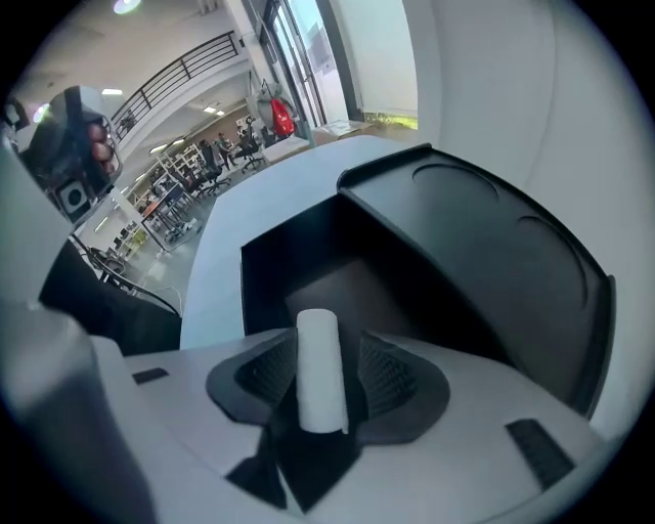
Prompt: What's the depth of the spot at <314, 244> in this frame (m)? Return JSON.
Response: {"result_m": 0.18}

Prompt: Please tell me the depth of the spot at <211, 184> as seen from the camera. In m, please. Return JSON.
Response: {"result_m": 2.96}

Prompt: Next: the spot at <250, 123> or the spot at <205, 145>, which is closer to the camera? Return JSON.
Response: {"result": "spot at <205, 145>"}

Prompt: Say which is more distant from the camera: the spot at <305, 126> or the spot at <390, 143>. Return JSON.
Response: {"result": "spot at <305, 126>"}

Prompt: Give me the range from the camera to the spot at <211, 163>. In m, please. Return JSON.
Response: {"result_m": 2.54}

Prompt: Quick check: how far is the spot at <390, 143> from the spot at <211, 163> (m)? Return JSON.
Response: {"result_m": 3.88}

